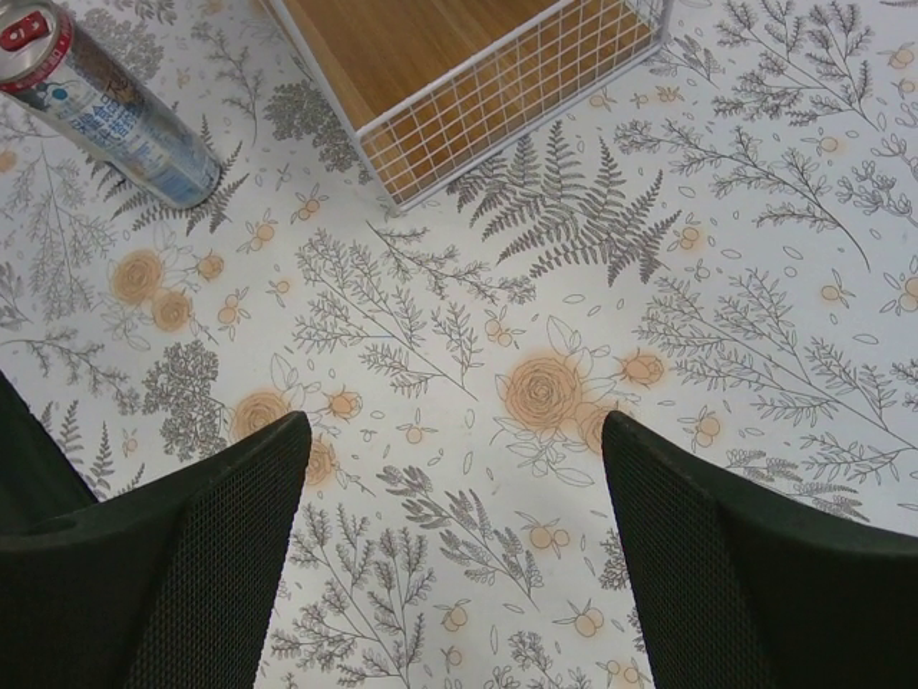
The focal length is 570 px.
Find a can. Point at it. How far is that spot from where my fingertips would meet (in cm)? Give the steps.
Where the fingertips would meet: pixel (454, 423), depth: about 14.9 cm
Can: pixel (59, 72), depth: about 27.4 cm
Ahead = object depth - fingertip depth = 27.4 - 14.9 = 12.5 cm
Right of the fingertips: about -19.6 cm
Down from the fingertips: about -15.6 cm
Distance = sqrt(ahead^2 + right^2 + down^2) = sqrt(12.5^2 + (-19.6)^2 + (-15.6)^2) = 28.0 cm
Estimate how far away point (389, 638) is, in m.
0.301
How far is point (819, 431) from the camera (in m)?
0.284
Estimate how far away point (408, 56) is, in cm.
37.3
